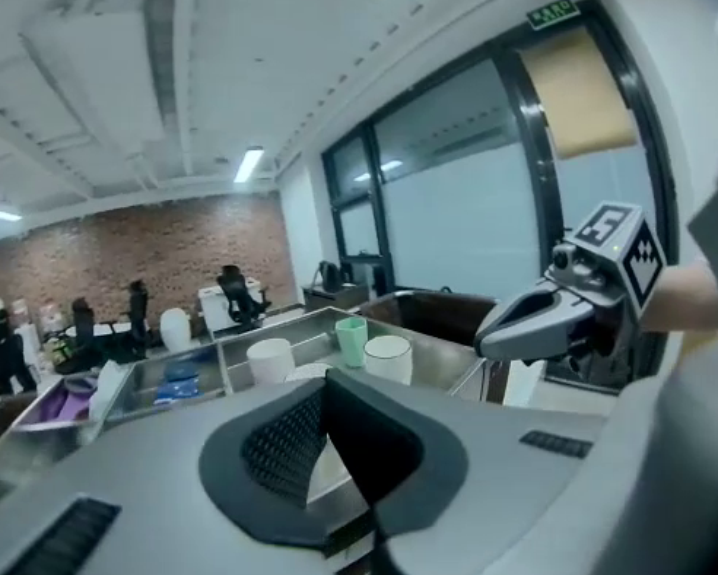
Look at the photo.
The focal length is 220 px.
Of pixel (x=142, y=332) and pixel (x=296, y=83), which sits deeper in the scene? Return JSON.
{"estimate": "pixel (x=142, y=332)"}
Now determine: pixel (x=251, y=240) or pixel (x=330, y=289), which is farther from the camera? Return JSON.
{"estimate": "pixel (x=251, y=240)"}
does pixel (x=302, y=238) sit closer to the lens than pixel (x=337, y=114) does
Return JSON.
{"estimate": false}
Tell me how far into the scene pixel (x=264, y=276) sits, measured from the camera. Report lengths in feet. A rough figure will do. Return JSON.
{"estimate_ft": 13}
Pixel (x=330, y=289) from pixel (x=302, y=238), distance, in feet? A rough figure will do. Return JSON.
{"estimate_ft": 5}
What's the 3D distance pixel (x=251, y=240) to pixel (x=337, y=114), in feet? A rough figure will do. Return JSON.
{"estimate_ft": 8}
